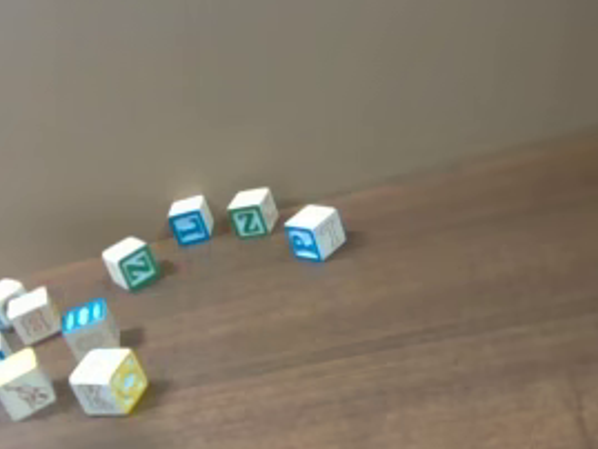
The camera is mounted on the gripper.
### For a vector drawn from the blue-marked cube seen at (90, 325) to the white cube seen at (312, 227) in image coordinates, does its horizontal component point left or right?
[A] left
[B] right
[B]

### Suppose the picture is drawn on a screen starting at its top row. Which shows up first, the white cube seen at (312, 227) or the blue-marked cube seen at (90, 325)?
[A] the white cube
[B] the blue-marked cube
[A]

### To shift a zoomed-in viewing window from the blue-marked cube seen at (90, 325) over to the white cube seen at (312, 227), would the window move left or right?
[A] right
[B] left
[A]

